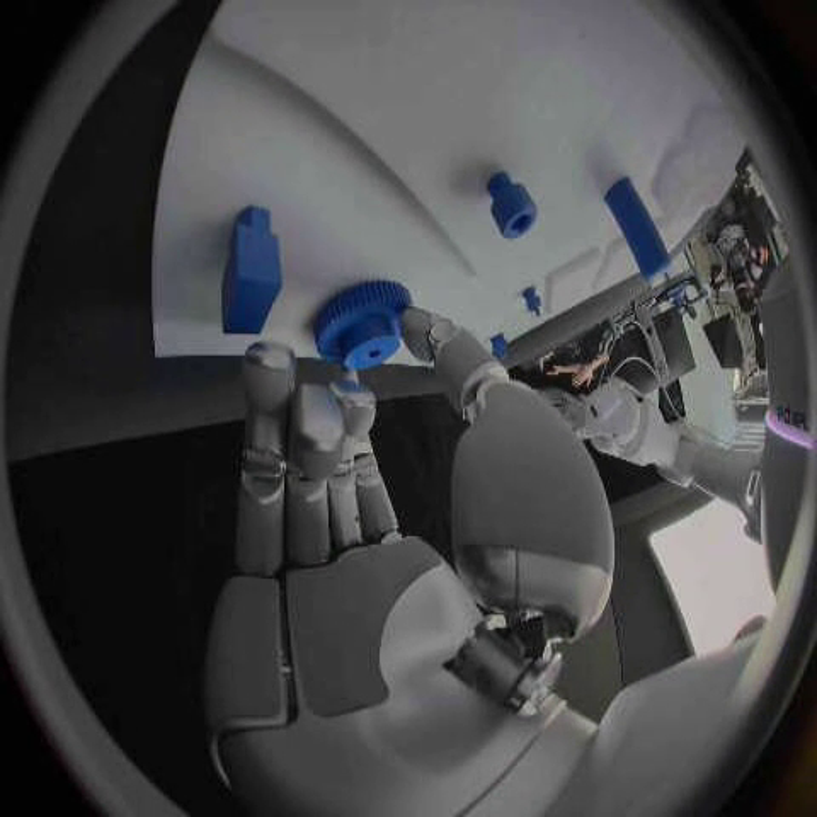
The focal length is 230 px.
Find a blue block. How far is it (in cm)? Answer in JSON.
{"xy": [252, 269], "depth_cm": 4.5}
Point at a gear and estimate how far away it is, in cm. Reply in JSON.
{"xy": [361, 320], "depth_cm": 11.3}
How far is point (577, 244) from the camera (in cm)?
12.4
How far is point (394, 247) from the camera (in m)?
0.092
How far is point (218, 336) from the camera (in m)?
0.092
